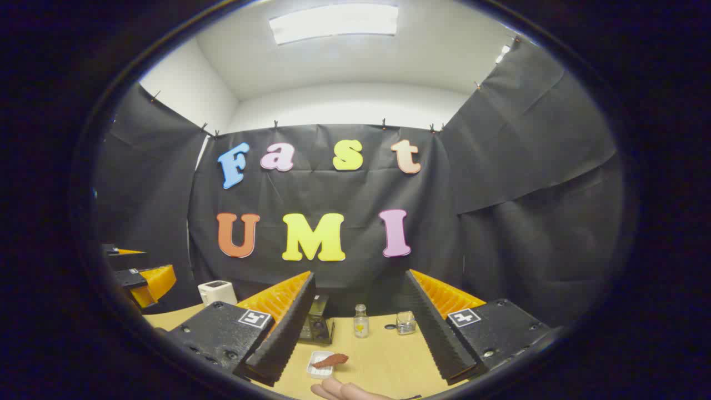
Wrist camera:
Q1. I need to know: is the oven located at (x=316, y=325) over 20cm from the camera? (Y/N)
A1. Y

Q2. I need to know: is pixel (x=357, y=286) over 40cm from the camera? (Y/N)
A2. Y

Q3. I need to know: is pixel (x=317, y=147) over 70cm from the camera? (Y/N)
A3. Y

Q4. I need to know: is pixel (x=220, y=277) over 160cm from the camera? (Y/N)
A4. N

